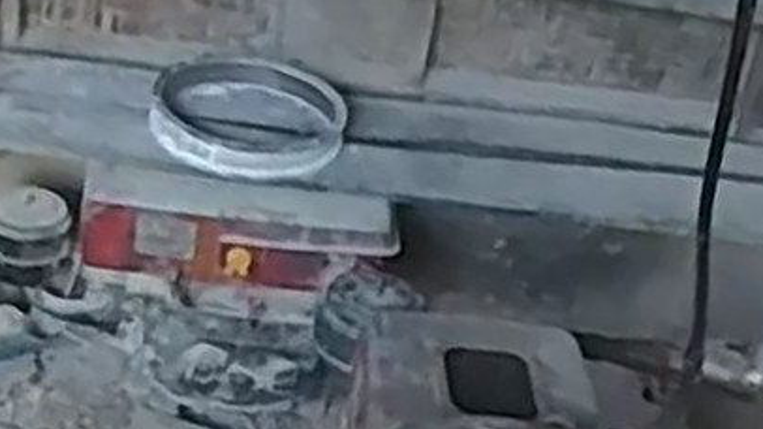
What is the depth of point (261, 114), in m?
1.958
